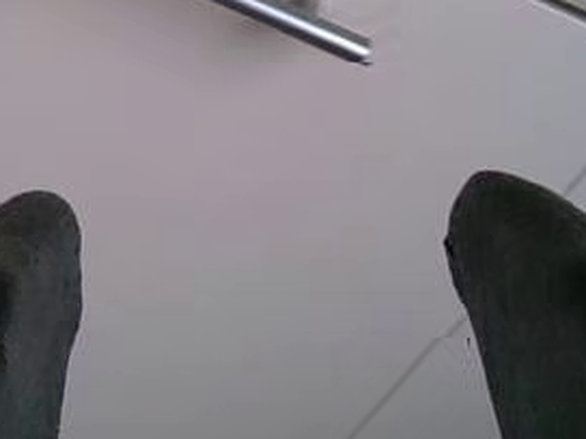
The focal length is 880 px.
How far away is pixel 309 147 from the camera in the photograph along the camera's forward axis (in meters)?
0.424

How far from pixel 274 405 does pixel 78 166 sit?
213mm

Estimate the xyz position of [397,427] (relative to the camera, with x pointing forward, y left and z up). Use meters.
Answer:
(0.566, -0.063, -0.129)

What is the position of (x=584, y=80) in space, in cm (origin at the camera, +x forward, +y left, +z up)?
(39.2, -12.6, 6.1)

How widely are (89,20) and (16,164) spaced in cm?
10.6

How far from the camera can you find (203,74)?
40.1cm

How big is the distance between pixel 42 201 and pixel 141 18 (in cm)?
30.7

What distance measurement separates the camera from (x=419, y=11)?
0.375 meters

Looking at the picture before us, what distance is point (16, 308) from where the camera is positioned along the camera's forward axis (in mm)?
69

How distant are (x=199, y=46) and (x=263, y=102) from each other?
0.041m

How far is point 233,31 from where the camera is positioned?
1.263 feet

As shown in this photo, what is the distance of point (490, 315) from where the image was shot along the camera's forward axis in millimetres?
100

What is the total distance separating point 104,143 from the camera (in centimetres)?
43.5

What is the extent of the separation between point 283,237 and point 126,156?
0.307 feet

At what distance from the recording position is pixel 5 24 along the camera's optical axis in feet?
1.296

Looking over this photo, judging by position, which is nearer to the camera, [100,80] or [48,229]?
[48,229]

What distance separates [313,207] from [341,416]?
0.578ft

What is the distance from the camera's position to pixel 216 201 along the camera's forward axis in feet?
1.486

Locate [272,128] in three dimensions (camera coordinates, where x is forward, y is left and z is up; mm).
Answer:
(418, 10, 44)

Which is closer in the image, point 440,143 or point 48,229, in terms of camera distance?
point 48,229
